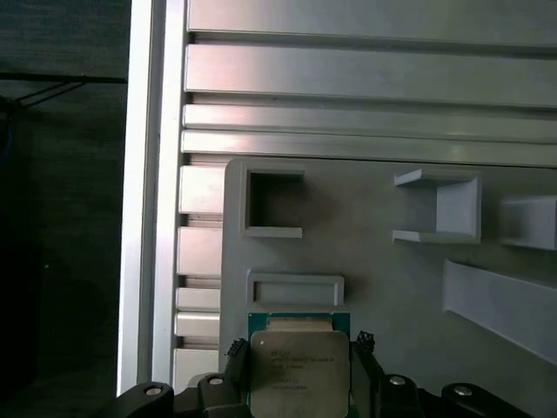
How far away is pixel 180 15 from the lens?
0.23 metres

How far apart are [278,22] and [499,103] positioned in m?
0.15

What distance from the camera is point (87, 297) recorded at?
1.06 m

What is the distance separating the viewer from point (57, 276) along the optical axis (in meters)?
1.06

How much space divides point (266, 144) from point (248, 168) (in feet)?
0.16

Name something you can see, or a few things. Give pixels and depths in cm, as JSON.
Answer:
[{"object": "grey fixture plate", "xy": [383, 288], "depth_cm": 21.9}]

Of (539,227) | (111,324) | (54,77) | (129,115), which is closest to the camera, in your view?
(539,227)

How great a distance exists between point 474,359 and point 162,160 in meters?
0.24

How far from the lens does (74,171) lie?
3.512 ft

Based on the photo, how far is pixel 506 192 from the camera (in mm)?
220

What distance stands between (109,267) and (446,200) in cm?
107.1

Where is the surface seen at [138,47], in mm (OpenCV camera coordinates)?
(-91, -109, 224)

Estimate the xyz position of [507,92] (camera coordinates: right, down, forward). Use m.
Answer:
(0.152, -0.080, 0.224)

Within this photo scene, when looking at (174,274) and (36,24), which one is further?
(36,24)

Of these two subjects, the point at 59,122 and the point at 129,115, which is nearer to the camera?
the point at 129,115

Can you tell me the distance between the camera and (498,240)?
0.22 meters

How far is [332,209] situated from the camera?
21.9cm

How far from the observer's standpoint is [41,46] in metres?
1.08
